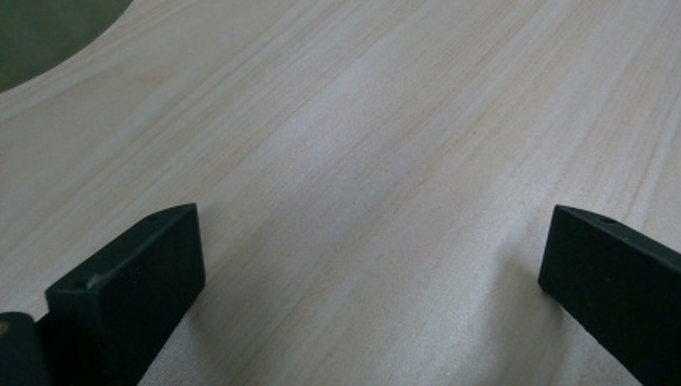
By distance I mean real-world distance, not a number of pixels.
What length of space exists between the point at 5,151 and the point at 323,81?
111 mm

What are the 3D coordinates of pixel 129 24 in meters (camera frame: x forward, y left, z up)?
(0.144, 0.088, 0.070)

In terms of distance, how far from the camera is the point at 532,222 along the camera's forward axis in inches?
4.15

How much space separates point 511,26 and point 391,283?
0.120 metres

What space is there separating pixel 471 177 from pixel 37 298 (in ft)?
0.431

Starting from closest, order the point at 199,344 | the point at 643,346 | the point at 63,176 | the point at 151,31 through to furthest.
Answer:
the point at 643,346, the point at 199,344, the point at 63,176, the point at 151,31

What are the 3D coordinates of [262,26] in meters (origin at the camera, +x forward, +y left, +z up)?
(0.144, 0.032, 0.069)

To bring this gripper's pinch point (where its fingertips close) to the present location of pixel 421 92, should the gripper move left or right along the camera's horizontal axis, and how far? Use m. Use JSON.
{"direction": "right", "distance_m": 0.020}

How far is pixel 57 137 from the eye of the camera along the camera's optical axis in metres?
0.119

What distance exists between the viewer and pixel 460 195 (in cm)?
11.0

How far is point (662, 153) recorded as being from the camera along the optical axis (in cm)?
11.6

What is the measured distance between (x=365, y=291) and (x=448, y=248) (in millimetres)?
28

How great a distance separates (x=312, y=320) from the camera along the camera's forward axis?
9.3cm

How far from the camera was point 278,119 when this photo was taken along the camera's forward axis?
123mm

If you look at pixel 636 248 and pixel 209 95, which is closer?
pixel 636 248

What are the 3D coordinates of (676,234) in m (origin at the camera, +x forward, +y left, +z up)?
(0.104, -0.101, -0.012)

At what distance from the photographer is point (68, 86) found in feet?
0.425

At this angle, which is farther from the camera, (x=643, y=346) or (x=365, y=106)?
(x=365, y=106)

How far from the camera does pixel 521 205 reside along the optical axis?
0.355 ft

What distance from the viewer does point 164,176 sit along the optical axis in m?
0.113

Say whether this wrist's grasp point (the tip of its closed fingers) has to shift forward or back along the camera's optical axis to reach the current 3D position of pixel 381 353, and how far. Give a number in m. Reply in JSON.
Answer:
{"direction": "back", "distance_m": 0.024}

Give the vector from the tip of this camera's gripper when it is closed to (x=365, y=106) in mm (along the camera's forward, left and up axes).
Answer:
(12, 1, 38)

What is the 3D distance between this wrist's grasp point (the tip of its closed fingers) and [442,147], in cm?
3.4

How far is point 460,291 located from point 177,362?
0.252ft

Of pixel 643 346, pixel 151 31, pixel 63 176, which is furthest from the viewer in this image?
pixel 151 31

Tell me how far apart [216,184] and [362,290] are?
0.056m

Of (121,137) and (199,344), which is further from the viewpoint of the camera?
(121,137)
